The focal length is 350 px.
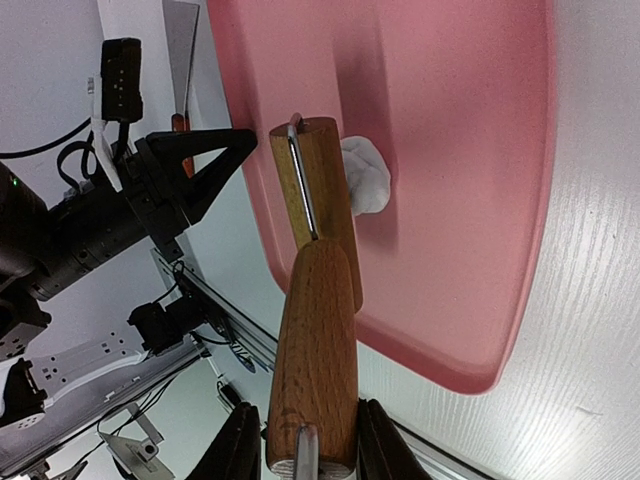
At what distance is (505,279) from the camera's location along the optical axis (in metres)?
0.156

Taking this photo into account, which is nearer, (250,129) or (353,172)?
(353,172)

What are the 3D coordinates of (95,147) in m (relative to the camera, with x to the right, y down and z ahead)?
(-0.141, -0.061, 0.189)

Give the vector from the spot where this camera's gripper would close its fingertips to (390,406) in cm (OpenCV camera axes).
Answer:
(7.3, 11.0, 21.0)

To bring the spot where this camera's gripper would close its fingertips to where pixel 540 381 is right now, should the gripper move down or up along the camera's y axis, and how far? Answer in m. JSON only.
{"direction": "down", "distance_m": 0.032}

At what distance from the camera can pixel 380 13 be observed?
0.449 ft

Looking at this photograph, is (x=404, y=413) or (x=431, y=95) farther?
(x=404, y=413)

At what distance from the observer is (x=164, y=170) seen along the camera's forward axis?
0.700 ft

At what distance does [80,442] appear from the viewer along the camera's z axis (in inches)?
26.19

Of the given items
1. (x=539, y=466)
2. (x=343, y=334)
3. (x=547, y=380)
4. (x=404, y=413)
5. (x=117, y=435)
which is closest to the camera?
(x=343, y=334)

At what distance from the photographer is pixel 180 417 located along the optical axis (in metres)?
0.908

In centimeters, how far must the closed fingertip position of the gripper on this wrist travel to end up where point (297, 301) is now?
3.9

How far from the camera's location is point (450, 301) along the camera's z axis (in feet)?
0.627

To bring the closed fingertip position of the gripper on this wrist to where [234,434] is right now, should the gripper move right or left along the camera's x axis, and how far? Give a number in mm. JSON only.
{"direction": "left", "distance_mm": 20}

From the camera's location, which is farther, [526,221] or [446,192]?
[446,192]

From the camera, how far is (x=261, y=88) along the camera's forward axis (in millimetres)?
228

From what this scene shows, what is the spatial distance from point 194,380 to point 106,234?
2.741 feet

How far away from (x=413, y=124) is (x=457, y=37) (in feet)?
0.162

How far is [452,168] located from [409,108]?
3.5 cm

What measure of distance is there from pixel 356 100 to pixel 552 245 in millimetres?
123

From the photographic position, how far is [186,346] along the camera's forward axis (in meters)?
0.839

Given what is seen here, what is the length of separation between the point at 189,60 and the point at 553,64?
29.8 centimetres

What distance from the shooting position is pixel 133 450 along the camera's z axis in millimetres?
720

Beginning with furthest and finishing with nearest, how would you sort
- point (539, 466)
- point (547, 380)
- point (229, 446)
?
point (539, 466) > point (547, 380) > point (229, 446)

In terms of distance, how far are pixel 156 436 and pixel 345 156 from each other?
0.952 m

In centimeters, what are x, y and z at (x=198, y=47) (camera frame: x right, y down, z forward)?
(-10.2, -17.2, 26.3)

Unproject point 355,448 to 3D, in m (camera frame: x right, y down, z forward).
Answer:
(0.011, 0.053, 0.076)
